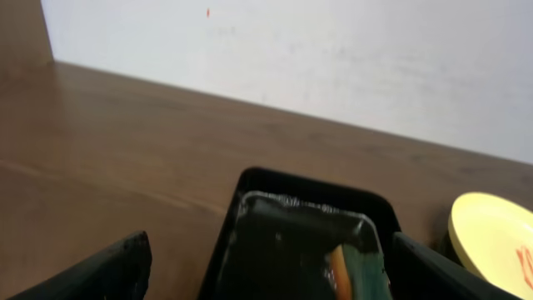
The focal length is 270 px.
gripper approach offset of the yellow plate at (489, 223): 20.9 cm.
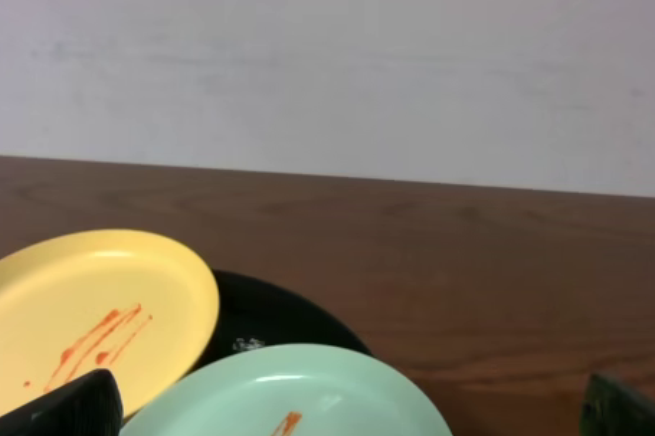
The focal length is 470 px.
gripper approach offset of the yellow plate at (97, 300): 22.8 cm.
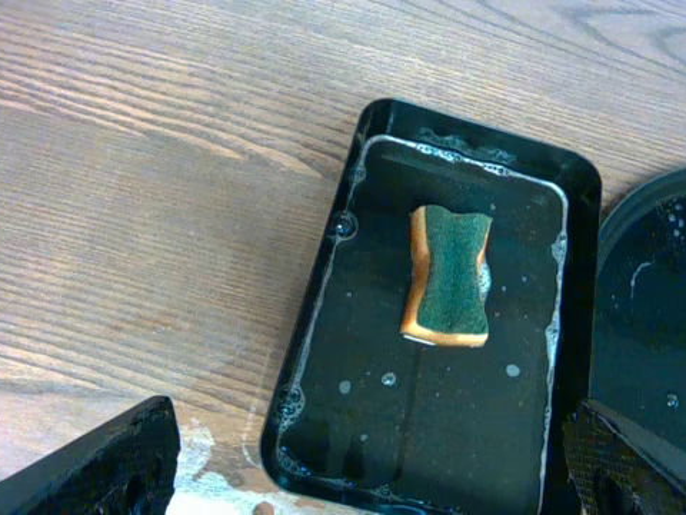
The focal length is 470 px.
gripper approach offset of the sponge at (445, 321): 17.8 cm.
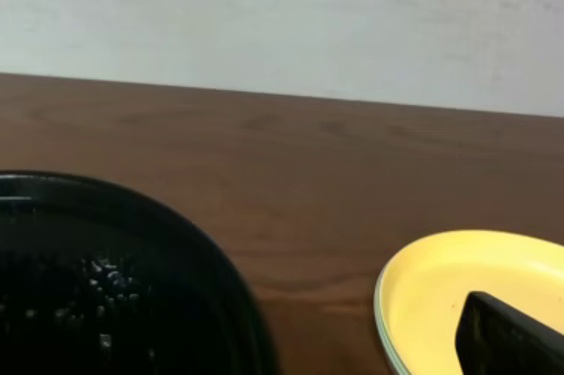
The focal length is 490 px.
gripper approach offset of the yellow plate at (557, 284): 19.4 cm.
